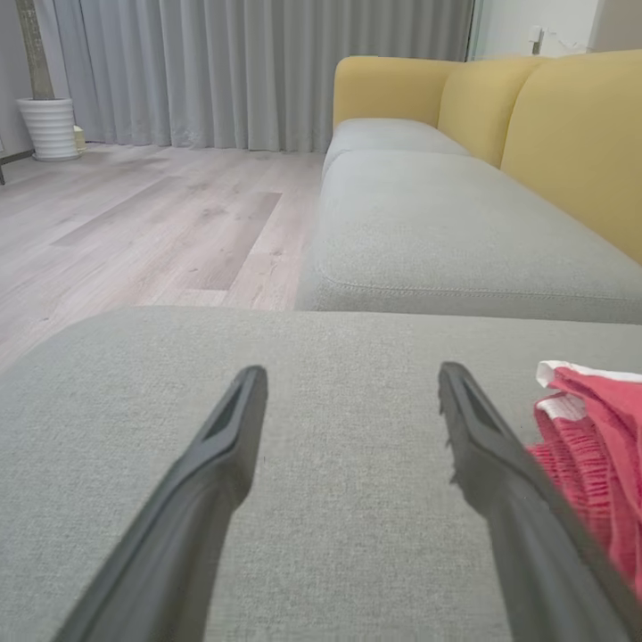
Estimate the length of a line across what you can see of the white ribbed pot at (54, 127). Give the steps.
Physical size ~ 27.9 cm
Opposite edges: (28, 131), (73, 125)
Size in the image = sqrt((73 - 28)**2 + (131 - 125)**2) = 45 px
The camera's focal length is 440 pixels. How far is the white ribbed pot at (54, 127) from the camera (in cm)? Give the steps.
Depth = focal length * physical size / size in the image = 440 * 27.9 / 45 = 272.8 cm
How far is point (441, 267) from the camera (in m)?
0.628
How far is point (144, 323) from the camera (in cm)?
42.7
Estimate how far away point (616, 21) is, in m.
1.403
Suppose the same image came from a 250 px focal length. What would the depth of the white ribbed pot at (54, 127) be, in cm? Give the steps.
Depth = focal length * physical size / size in the image = 250 * 27.9 / 45 = 155.0 cm
